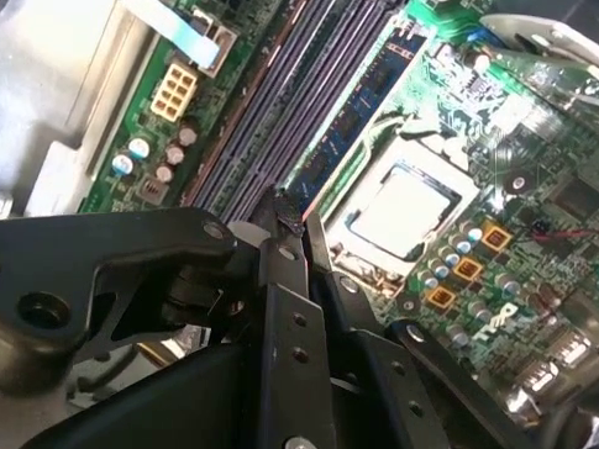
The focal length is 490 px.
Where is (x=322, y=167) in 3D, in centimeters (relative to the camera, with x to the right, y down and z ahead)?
(0.7, -1.8, 16.0)

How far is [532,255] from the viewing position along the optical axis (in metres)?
0.23

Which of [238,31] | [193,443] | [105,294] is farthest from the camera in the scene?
[238,31]

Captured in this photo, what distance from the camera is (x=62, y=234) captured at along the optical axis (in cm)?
8.2

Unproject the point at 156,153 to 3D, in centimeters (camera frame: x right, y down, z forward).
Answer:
(-5.8, -2.8, 19.4)

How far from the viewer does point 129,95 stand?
19.3 cm

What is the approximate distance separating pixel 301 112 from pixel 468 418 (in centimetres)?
12.8

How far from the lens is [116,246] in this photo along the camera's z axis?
0.278 ft

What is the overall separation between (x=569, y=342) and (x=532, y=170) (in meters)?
0.10

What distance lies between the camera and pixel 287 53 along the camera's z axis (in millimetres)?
177

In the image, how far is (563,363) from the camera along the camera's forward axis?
0.852 ft

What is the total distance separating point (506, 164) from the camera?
213 mm

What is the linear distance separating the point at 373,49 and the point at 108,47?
0.340ft

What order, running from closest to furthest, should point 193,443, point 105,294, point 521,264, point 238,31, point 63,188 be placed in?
point 193,443, point 105,294, point 238,31, point 63,188, point 521,264

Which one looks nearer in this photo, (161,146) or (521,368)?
(161,146)

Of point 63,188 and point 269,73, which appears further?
point 63,188

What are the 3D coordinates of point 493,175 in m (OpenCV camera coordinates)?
(0.083, -0.021, 0.215)

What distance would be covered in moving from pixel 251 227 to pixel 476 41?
0.12 metres

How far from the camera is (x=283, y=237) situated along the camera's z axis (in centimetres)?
13.7

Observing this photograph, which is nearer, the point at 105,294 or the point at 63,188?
the point at 105,294

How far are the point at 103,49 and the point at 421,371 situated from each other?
17.0 centimetres

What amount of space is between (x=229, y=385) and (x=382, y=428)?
0.085ft

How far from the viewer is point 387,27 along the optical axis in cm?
18.2
